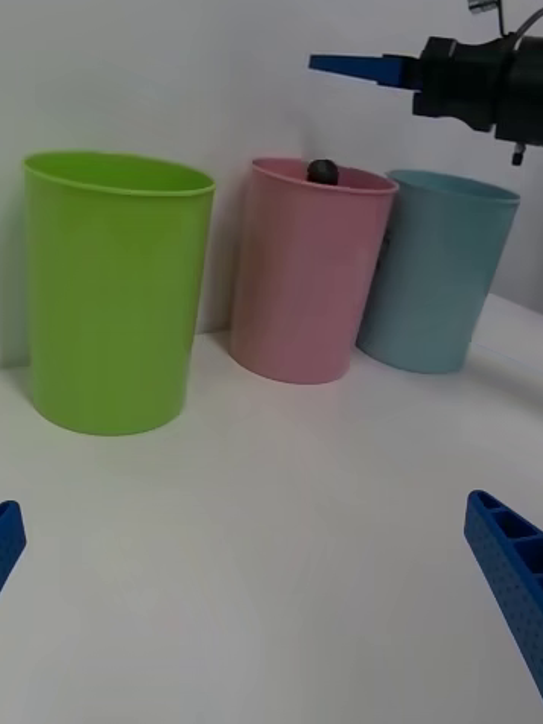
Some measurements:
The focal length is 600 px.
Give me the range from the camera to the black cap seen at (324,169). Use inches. 22.9 in
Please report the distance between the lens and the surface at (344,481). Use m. 0.499 m
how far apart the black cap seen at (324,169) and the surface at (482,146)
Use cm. 44.4 cm
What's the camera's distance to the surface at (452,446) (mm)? 574 mm
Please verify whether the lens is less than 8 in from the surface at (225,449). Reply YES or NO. NO
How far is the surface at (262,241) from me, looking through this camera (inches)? 23.0 in
